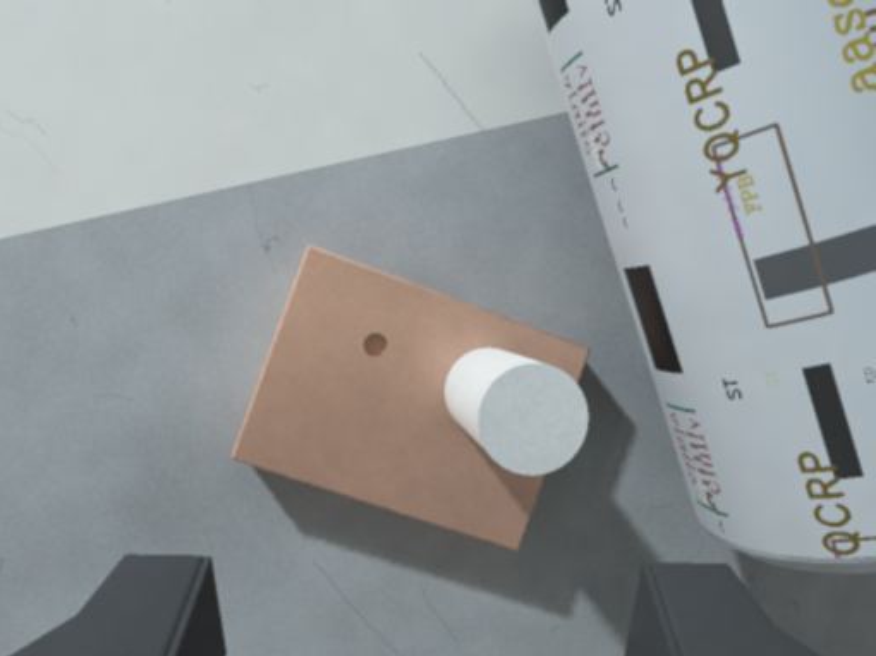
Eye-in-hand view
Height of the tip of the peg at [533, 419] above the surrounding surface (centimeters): 4
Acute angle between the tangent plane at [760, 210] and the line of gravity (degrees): 52
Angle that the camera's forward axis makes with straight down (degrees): 8
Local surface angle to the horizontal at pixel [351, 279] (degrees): 0
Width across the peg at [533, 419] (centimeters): 2
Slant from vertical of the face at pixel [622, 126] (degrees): 20
